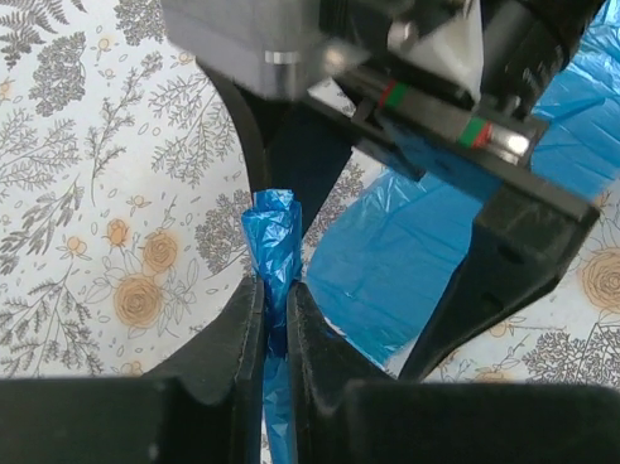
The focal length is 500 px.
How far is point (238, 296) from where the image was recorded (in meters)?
0.124

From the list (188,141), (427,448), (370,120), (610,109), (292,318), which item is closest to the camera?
(427,448)

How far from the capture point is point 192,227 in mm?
366

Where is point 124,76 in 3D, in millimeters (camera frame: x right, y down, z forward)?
(-148, -125, 387)

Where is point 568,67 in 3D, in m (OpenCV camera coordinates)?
(0.170, -0.108, 0.332)

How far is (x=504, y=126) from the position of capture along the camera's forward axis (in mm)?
129

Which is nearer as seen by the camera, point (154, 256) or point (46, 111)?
point (154, 256)

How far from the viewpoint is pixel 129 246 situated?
0.372 meters

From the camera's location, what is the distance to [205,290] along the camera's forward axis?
360 mm

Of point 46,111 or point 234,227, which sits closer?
point 234,227

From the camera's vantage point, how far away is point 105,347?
36.7cm

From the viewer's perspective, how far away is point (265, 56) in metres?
0.090

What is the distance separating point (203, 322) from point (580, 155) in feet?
0.912

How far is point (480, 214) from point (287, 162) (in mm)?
96

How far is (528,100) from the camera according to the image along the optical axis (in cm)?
15.9

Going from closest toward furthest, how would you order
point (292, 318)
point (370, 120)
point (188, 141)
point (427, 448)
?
point (427, 448) < point (292, 318) < point (370, 120) < point (188, 141)

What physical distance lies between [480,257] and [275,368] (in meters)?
0.064

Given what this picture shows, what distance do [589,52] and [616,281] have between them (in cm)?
15.0

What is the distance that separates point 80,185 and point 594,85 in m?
0.375

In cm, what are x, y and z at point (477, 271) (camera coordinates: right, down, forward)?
(4.8, 1.1, 14.6)

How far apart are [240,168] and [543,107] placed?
0.210 m

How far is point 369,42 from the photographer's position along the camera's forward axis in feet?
0.301

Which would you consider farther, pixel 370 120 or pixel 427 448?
pixel 370 120
